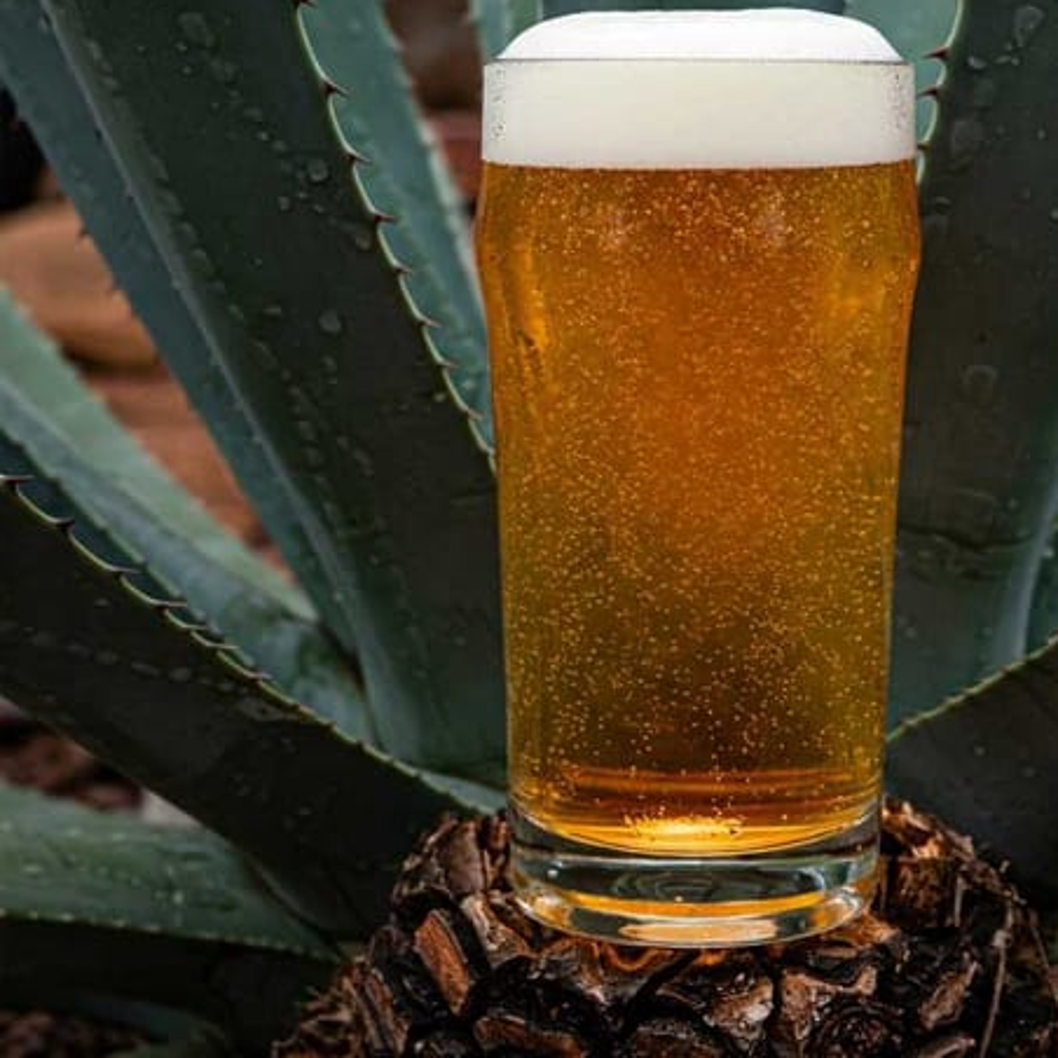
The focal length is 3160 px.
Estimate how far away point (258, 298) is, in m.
0.612
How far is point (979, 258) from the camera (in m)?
0.619
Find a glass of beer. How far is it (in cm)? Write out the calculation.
Position in the image: (696, 459)
Endpoints: (696, 17), (696, 944)
Span in pixels = 944 − 17 = 927 px
True span ≈ 15.9 cm
Depth = focal length × true span / span in pixels = 3160 × 15.9 / 927 = 54.2 cm
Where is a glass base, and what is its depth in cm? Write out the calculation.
Position in the image: (691, 890)
Endpoints: (513, 885), (869, 890)
Span in pixels = √((869 − 513)² + (890 − 885)²) = 356 px
True span ≈ 6.2 cm
Depth = focal length × true span / span in pixels = 3160 × 6.2 / 356 = 55.0 cm
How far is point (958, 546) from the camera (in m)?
0.651
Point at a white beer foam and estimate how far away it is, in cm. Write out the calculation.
Position in the image: (698, 94)
Endpoints: (483, 99), (909, 90)
Span in pixels = √((909 − 483)² + (99 − 90)²) = 426 px
True span ≈ 7.2 cm
Depth = focal length × true span / span in pixels = 3160 × 7.2 / 426 = 53.4 cm
